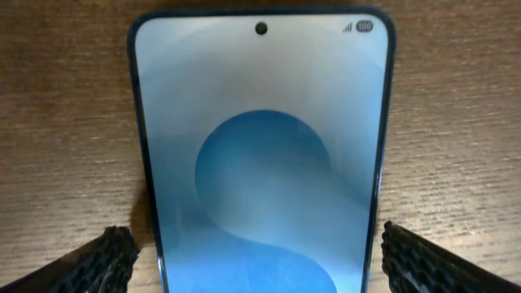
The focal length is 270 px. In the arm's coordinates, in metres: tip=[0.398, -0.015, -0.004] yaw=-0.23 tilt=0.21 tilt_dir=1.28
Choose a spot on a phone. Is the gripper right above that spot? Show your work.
Phone: at (261, 82)
Spot straight below the gripper: (258, 240)
Gap right in the picture ≈ 0.000 m
Gap up in the picture ≈ 0.056 m
Picture right, in the arm's axes = (cos(yaw), sin(yaw)) = (cos(-0.23), sin(-0.23)) = (0.974, -0.228)
Picture up, in the arm's axes = (-sin(yaw), cos(yaw)) = (0.228, 0.974)
Move = gap right × picture right + gap up × picture up = 0.000 × (0.974, -0.228) + 0.056 × (0.228, 0.974) = (0.013, 0.055) m
Target = tip + move = (0.398, -0.015) + (0.013, 0.055) = (0.411, 0.040) m
Distance to move = √(0.013² + 0.055²) = 0.057 m
Lined up (within 0.02 m)? 0.057 ≥ 0.02, so no
